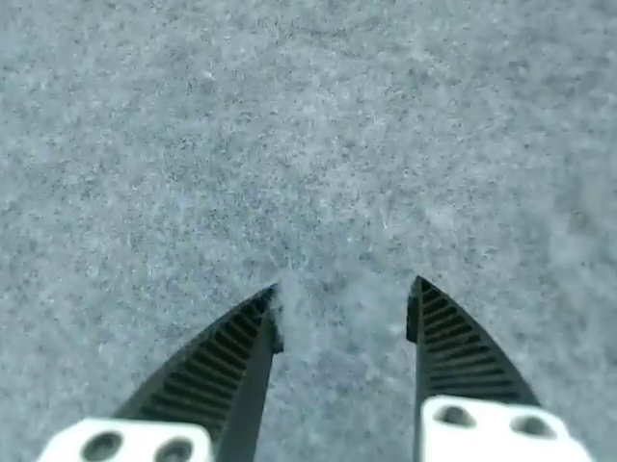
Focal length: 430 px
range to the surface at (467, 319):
10.7 cm
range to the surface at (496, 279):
14.5 cm
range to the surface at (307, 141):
17.6 cm
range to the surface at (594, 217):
14.4 cm
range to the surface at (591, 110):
15.3 cm
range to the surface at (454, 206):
15.5 cm
